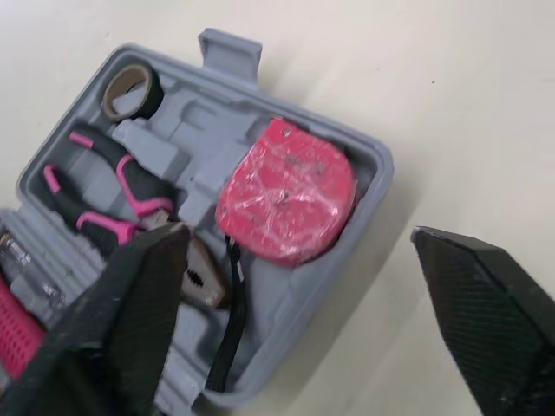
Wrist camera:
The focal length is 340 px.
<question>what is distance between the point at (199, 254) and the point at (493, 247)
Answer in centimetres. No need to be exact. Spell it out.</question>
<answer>eleven centimetres</answer>
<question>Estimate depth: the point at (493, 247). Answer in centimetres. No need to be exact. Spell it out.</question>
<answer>eight centimetres</answer>
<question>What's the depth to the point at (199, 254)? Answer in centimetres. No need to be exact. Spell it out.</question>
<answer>fifteen centimetres</answer>
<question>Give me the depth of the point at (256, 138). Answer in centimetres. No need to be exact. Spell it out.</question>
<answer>seventeen centimetres</answer>
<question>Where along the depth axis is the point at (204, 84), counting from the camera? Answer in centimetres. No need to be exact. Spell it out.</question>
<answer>nineteen centimetres</answer>
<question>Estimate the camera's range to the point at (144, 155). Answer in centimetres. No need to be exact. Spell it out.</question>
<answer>nineteen centimetres</answer>
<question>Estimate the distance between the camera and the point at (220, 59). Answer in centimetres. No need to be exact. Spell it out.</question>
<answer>seventeen centimetres</answer>
